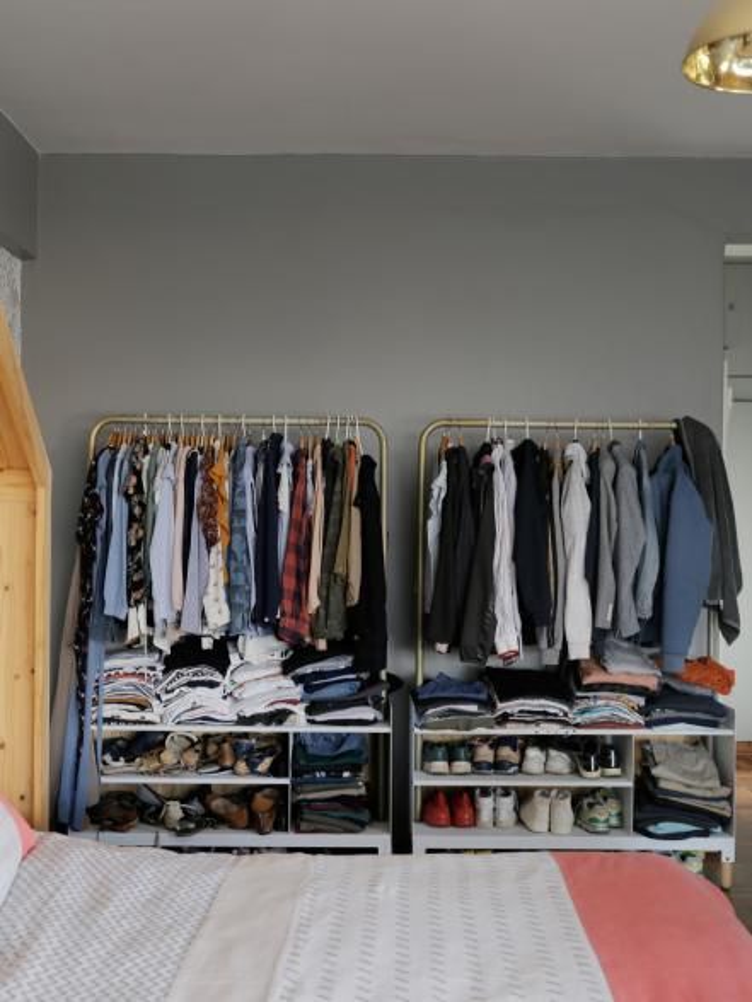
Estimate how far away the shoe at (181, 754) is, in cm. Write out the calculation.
Edge pixels: (160, 753), (199, 753)
True size parallel to the image plane ≈ 15.5 cm
Size in pixels = 199 - 160 = 39 px
Focal length ≈ 1040 px
Distance = focal length · true size / size in pixels = 1040 · 15.5 / 39 = 413.3 cm
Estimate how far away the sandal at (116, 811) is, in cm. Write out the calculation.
Edge pixels: (88, 813), (138, 813)
True size parallel to the image plane ≈ 19.9 cm
Size in pixels = 138 - 88 = 50 px
Distance = focal length · true size / size in pixels = 1040 · 19.9 / 50 = 413.9 cm
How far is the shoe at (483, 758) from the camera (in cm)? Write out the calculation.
Edge pixels: (483, 738), (483, 773)
True size parallel to the image plane ≈ 14.0 cm
Size in pixels = 773 - 738 = 35 px
Distance = focal length · true size / size in pixels = 1040 · 14.0 / 35 = 416.0 cm
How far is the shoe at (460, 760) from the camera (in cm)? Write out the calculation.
Edge pixels: (460, 741), (460, 774)
True size parallel to the image plane ≈ 13.2 cm
Size in pixels = 774 - 741 = 33 px
Distance = focal length · true size / size in pixels = 1040 · 13.2 / 33 = 416.0 cm
